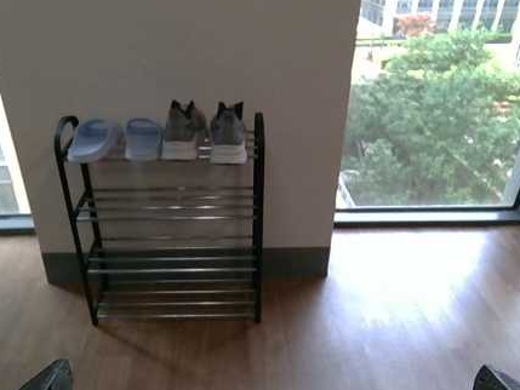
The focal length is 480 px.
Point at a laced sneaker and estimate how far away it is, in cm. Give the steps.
Location: (183, 132)
Opposite edges: (184, 107), (184, 159)
Size in pixels = 159 - 107 = 52 px
Actual size ≈ 13.1 cm
Distance = focal length * actual size / size in pixels = 480 * 13.1 / 52 = 120.9 cm
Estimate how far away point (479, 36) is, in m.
1.611
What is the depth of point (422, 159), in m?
1.829
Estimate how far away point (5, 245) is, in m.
1.722
